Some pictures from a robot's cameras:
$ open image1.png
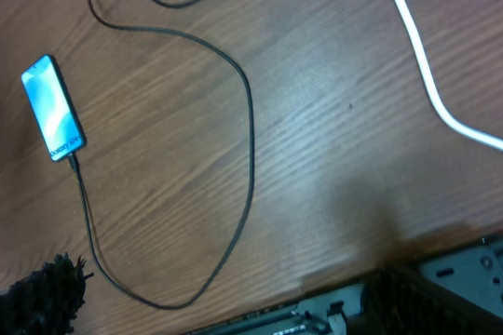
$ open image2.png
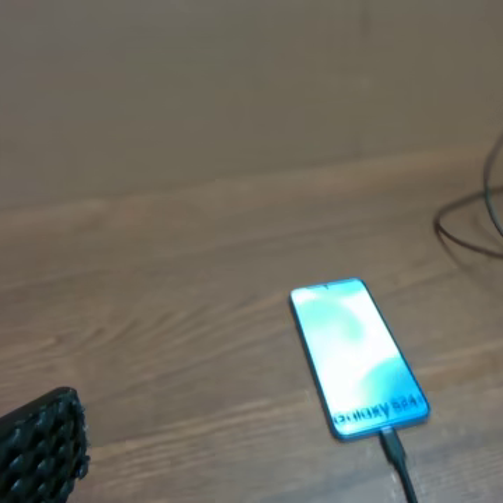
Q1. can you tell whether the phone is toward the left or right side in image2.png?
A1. right

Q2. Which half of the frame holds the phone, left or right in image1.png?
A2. left

